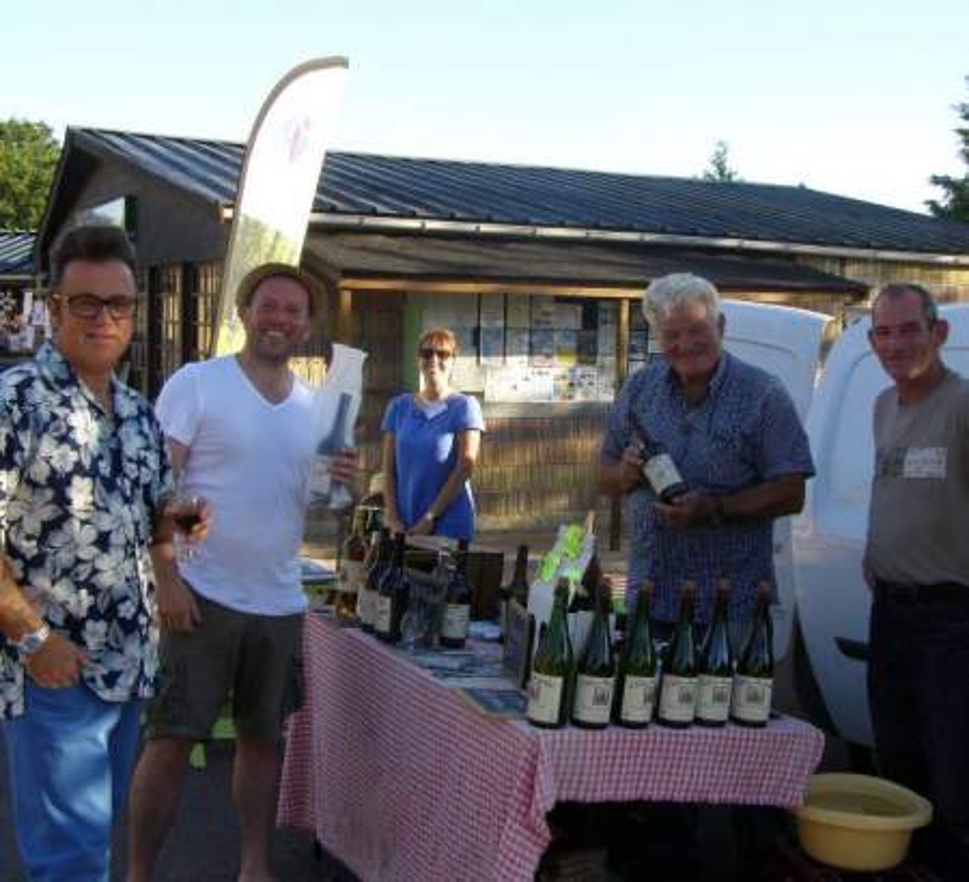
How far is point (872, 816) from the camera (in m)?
3.652
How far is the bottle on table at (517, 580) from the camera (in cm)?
452.0
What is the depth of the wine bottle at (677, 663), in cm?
335.9
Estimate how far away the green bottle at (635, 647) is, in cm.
333.4
